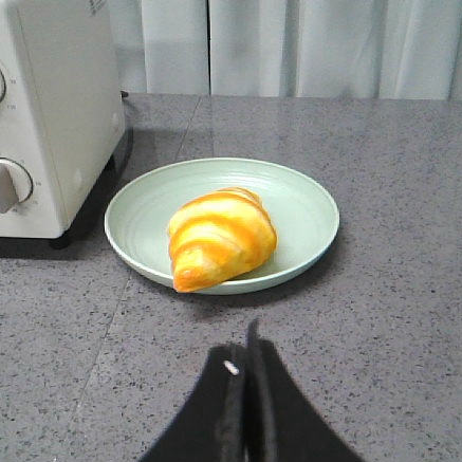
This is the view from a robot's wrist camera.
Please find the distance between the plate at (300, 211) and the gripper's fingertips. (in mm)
363 mm
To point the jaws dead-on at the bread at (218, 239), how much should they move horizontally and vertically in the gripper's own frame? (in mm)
left by 15 mm, down by 53 mm
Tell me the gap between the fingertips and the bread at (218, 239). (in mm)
243 mm
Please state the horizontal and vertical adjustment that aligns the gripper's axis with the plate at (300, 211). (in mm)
right by 55 mm, down by 69 mm
